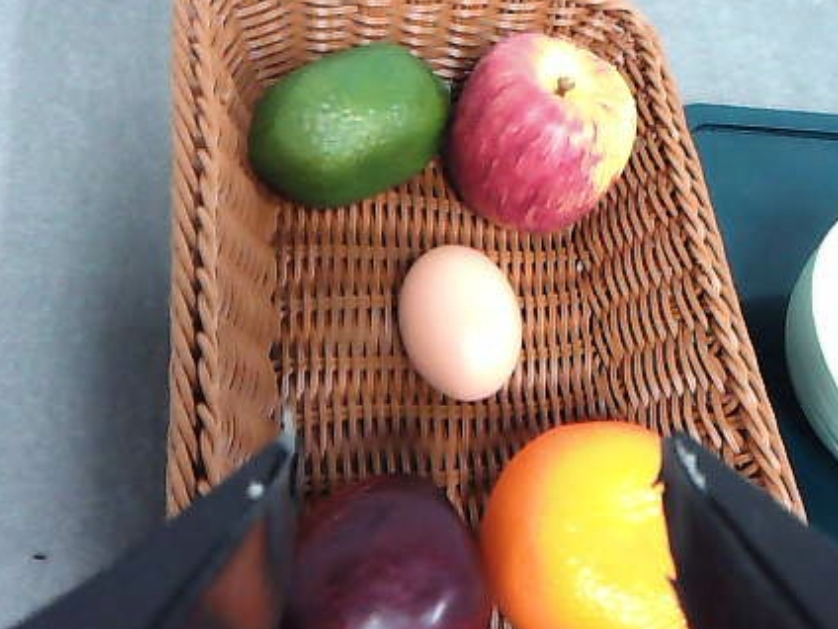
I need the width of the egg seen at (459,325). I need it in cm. 4.4 centimetres
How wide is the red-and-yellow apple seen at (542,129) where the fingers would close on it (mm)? 68 millimetres
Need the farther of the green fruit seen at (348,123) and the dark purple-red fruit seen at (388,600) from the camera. the green fruit
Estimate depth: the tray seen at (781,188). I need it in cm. 45.6 centimetres
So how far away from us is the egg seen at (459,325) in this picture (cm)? 31.1 centimetres
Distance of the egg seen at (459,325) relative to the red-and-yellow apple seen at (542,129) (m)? 0.077 metres
